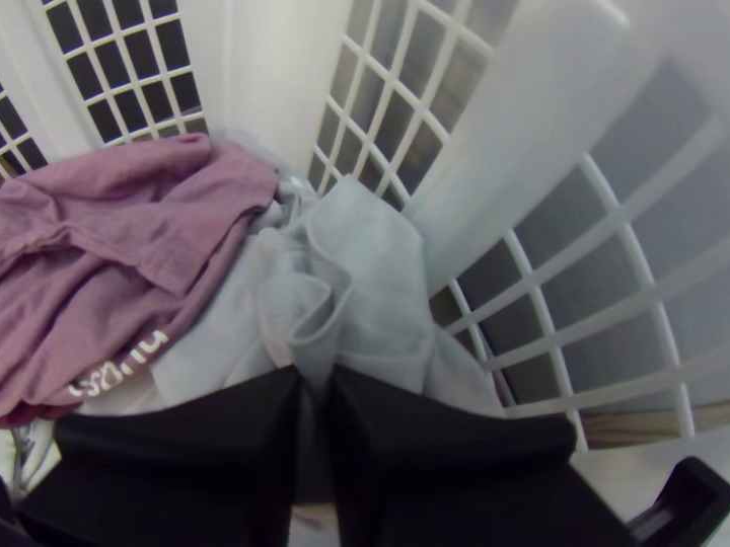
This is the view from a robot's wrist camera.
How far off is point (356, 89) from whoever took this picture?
15.0 centimeters.
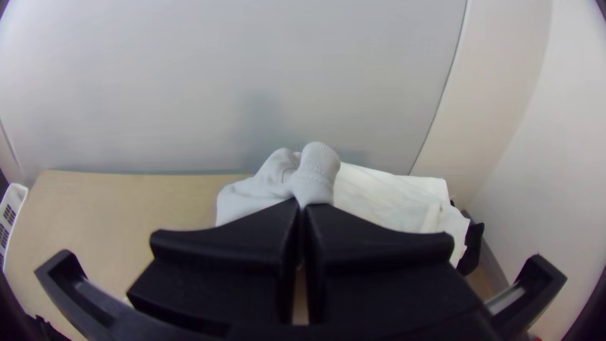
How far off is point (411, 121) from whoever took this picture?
61.5 centimeters.
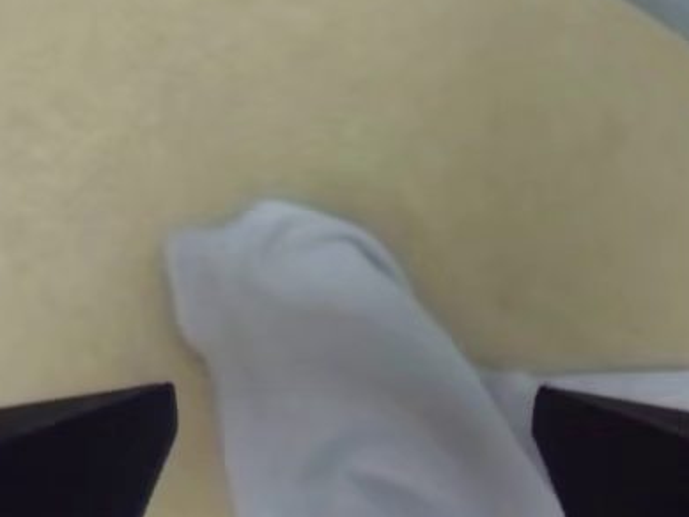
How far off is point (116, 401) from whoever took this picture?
8.4 centimeters.
